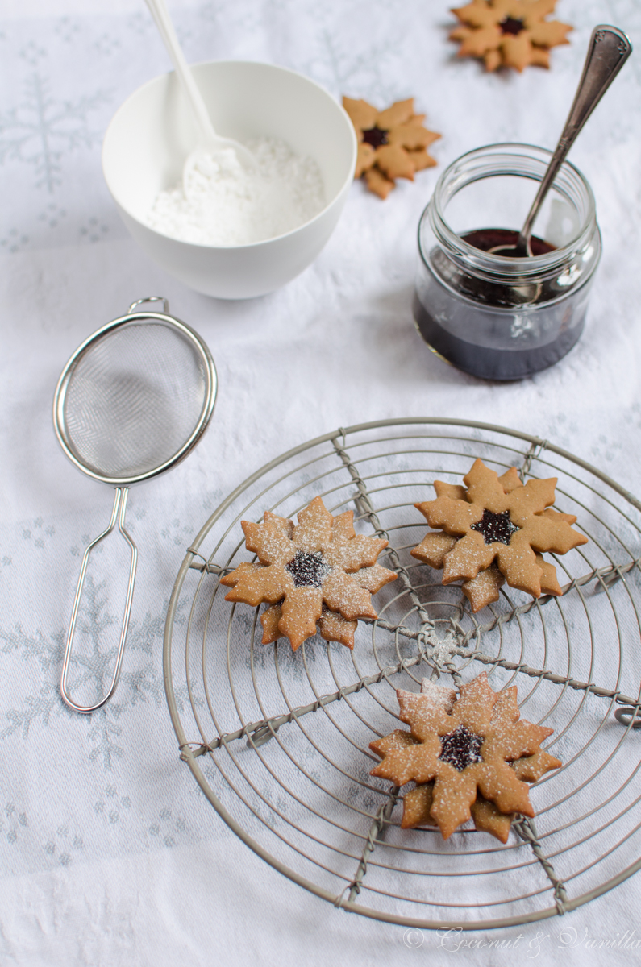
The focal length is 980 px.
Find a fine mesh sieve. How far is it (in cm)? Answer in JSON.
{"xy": [131, 424], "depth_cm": 43.4}
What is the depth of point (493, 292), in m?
0.405
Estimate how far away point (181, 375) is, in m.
0.438
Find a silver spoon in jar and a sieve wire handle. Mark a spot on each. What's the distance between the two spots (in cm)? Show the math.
Silver spoon in jar: pixel (580, 111), depth ≈ 38.0 cm
Sieve wire handle: pixel (128, 604), depth ≈ 39.6 cm
Difference in the image plane ≈ 26.2 cm
Depth difference = 39.6 − 38.0 = 1.6 cm
Straight-line distance = √(difference in the image plane² + depth difference²) = √(26.2² + 1.6²) = 26.2 cm
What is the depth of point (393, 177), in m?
0.481
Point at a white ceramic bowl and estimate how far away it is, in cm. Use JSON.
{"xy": [240, 117], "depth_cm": 46.7}
